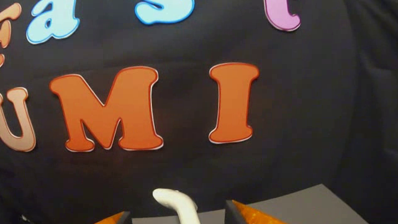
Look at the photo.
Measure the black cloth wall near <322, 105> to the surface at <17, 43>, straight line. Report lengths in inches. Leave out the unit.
49.7
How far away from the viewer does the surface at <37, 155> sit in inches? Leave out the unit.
24.8
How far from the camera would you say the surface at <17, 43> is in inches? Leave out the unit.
19.6
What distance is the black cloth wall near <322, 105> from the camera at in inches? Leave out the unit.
29.9
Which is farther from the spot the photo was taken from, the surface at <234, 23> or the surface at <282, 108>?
surface at <282, 108>
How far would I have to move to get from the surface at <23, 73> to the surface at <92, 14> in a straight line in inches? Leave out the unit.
14.0
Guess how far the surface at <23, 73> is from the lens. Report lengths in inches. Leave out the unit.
21.1
